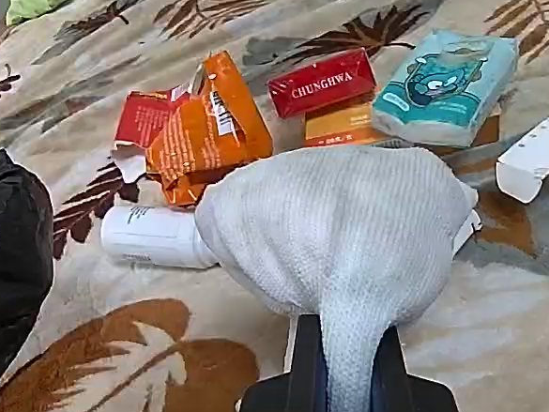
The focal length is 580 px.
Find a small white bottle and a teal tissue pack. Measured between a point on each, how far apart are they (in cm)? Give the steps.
Small white bottle: at (149, 236), depth ≈ 27.6 cm
Teal tissue pack: at (445, 85), depth ≈ 27.5 cm
Gap in the image plane ≈ 16.3 cm
Depth gap = 27.6 − 27.5 = 0.1 cm
Distance = √(gap in the image plane² + depth gap²) = √(16.3² + 0.1²) = 16.3 cm
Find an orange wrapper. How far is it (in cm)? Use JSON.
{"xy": [210, 132], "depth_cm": 28.4}
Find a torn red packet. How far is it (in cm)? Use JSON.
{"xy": [144, 118], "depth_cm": 38.1}
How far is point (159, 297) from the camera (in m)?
0.271
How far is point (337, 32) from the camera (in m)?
0.433
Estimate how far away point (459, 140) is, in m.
0.258
